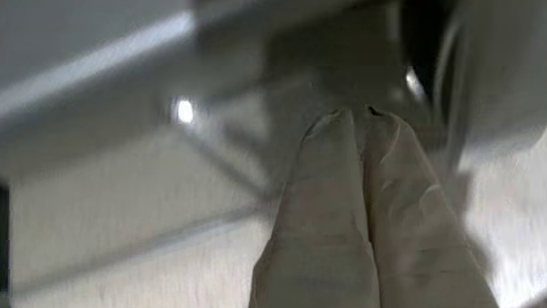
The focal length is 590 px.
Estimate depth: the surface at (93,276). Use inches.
16.4in
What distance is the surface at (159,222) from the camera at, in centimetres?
40.0cm
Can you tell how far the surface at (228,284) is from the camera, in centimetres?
39.1cm
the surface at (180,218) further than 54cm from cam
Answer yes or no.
no
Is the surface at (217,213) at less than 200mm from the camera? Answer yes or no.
no
